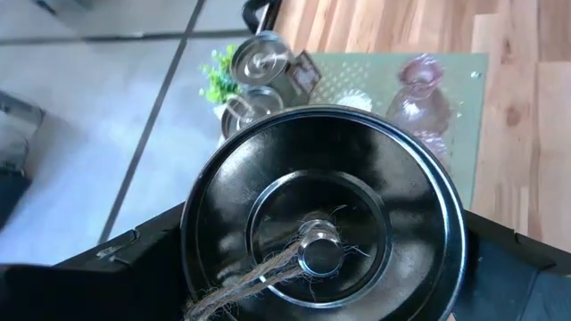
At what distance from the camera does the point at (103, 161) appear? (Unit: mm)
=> 1949 millimetres or so.
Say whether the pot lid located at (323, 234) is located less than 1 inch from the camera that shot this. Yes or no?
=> No
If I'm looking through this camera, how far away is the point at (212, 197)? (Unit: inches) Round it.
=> It's roughly 3 inches from the lens.
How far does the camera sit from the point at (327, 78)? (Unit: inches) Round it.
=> 16 inches or so.
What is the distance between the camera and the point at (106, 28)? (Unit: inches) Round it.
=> Roughly 99 inches.
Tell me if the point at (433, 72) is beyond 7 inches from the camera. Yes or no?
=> Yes
